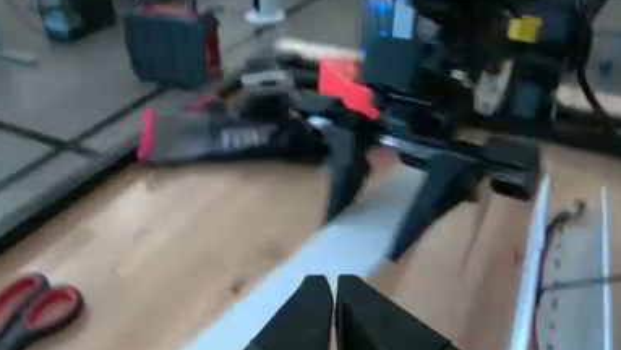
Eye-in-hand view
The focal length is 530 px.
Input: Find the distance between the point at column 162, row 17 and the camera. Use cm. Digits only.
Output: 332.6
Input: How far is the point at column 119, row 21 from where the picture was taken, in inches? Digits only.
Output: 178.4
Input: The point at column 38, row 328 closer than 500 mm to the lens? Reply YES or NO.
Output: YES.
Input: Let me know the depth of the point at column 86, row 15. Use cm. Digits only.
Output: 429.8
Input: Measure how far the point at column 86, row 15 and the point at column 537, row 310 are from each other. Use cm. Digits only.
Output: 460.6
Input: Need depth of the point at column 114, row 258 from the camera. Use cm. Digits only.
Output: 45.2
